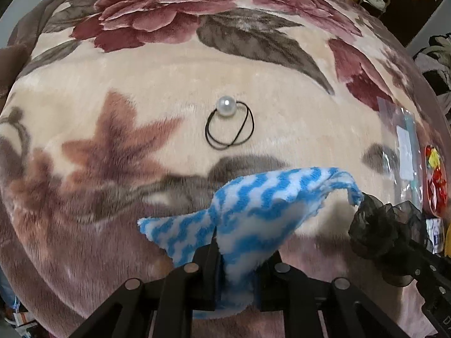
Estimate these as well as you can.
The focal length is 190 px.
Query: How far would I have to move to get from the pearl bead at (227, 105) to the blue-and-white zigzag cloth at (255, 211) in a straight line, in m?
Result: about 0.161 m
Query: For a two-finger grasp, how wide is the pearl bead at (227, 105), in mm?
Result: about 23 mm
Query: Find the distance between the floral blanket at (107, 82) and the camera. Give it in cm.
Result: about 21.1 cm
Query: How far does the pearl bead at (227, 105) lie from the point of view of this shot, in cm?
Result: about 20.4 cm
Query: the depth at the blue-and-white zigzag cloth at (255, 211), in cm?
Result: about 7.8 cm
